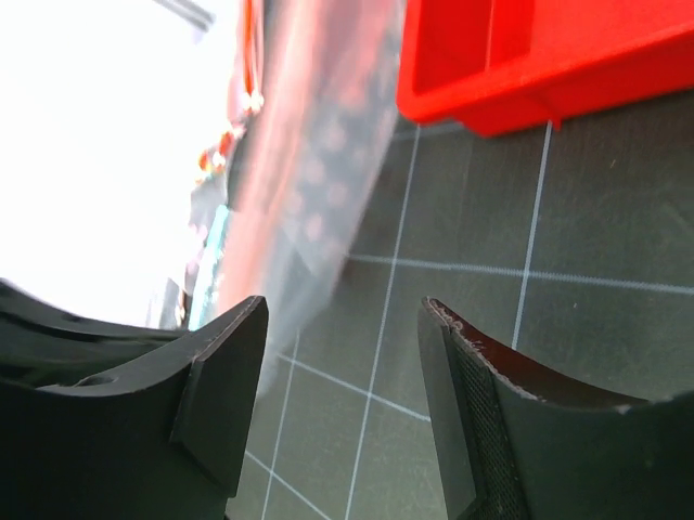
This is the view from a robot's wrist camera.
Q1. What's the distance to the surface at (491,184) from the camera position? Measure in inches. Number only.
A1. 11.5

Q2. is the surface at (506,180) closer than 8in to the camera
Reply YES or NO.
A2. NO

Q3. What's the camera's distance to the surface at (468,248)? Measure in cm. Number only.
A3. 29.6

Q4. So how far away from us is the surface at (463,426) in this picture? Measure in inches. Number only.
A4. 3.7

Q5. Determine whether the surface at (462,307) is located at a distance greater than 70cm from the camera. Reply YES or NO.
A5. NO

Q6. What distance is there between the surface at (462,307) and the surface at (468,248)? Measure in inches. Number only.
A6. 1.6

